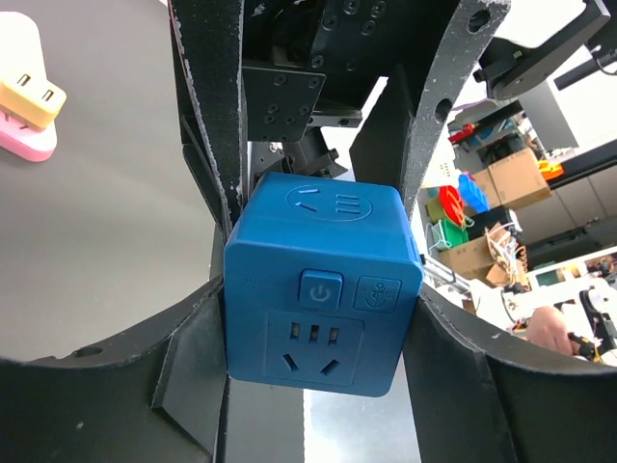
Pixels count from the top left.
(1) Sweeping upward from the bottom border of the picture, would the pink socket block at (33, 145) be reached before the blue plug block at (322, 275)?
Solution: no
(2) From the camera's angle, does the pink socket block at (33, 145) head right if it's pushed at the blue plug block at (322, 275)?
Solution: yes
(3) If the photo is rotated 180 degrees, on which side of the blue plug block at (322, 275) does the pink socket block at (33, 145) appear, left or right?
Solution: right
